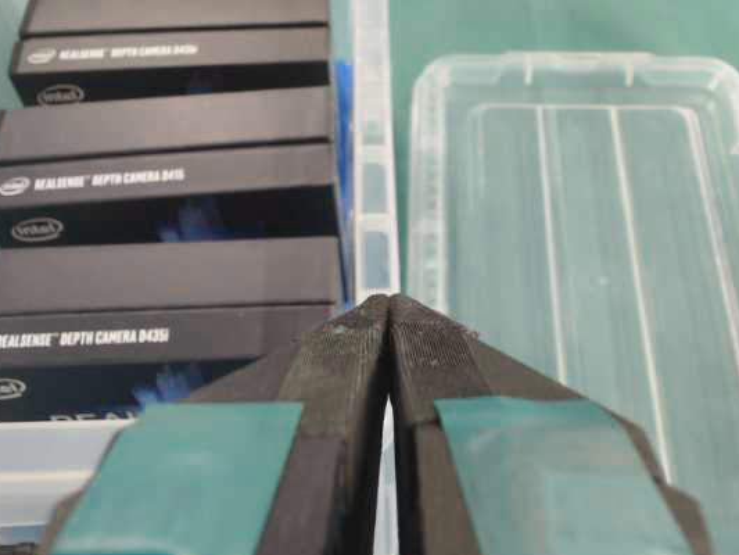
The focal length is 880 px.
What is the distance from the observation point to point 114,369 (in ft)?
1.04

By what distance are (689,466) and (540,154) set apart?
20.0 centimetres

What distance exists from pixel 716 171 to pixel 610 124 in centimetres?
6.7

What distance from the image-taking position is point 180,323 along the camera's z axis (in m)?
0.32

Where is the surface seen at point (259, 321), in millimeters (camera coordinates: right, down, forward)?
(-40, 16, 319)

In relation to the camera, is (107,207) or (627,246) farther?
(627,246)

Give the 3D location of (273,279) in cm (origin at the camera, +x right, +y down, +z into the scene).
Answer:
(-3.6, 0.1, 33.0)

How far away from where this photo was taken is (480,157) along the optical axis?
51.5 cm

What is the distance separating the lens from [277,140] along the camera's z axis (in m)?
0.37

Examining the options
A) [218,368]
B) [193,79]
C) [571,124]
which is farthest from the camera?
[571,124]

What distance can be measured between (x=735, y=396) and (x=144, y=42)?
1.069 feet

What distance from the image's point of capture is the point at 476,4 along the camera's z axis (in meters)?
0.60

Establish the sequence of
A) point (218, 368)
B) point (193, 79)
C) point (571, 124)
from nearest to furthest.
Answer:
point (218, 368)
point (193, 79)
point (571, 124)

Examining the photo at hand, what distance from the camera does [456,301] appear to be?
458 mm

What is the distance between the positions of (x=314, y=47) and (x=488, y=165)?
149 mm

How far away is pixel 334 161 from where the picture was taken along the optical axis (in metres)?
0.36

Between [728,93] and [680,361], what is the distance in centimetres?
19.2

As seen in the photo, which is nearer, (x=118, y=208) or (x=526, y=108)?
(x=118, y=208)

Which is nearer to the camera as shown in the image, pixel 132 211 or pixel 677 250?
pixel 132 211

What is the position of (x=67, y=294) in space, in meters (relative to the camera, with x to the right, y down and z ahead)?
(-0.112, 0.006, 0.329)

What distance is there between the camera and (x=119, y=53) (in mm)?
403

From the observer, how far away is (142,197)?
0.35 m

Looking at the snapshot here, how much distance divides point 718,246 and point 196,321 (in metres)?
0.30
